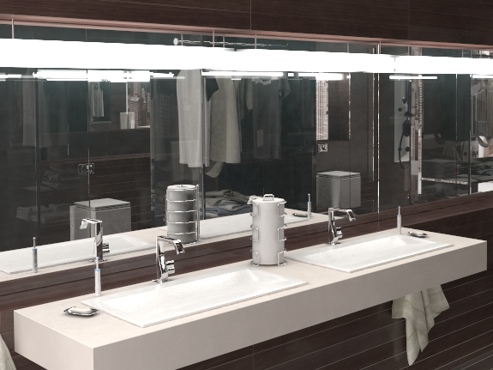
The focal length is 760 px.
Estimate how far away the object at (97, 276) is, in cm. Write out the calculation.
Endpoints: (96, 256), (98, 296)
Real span ≈ 13.4 cm
Span in pixels = sqrt((98 - 96)^2 + (296 - 256)^2) = 40 px
Distance from the camera = focal length * real span / span in pixels = 760 * 13.4 / 40 = 254.6 cm
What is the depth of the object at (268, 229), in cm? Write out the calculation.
Endpoints: (267, 194), (269, 265)
Real span ≈ 27.9 cm
Span in pixels = sqrt((269 - 267)^2 + (265 - 194)^2) = 71 px
Distance from the camera = focal length * real span / span in pixels = 760 * 27.9 / 71 = 298.6 cm
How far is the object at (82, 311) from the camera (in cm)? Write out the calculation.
Endpoints: (64, 311), (97, 312)
Real span ≈ 10.3 cm
Span in pixels = sqrt((97 - 64)^2 + (312 - 311)^2) = 33 px
Distance from the camera = focal length * real span / span in pixels = 760 * 10.3 / 33 = 237.2 cm
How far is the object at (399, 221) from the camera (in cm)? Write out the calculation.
Endpoints: (399, 206), (399, 234)
Real span ≈ 13.4 cm
Span in pixels = 234 - 206 = 28 px
Distance from the camera = focal length * real span / span in pixels = 760 * 13.4 / 28 = 363.7 cm
